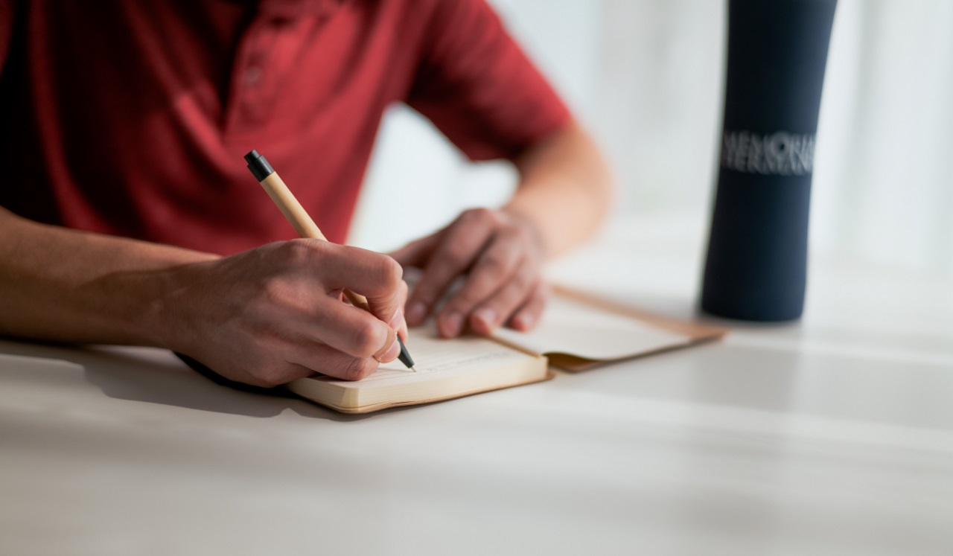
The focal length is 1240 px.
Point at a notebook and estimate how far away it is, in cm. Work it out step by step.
Position in the image: (507, 353)
Edges: (293, 391), (724, 330)
Size in the image = √((724 - 293)² + (391 - 330)²) = 435 px
Physical size ≈ 19.8 cm
Depth = focal length · physical size / size in the image = 1240 · 19.8 / 435 = 56.4 cm
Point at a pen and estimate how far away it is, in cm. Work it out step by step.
Position in the image: (304, 225)
Edges: (249, 152), (415, 371)
Size in the image = √((415 - 249)² + (371 - 152)²) = 275 px
Physical size ≈ 11.3 cm
Depth = focal length · physical size / size in the image = 1240 · 11.3 / 275 = 51.0 cm
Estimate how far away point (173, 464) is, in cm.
45.1
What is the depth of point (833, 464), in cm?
48.0
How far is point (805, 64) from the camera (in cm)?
63.0
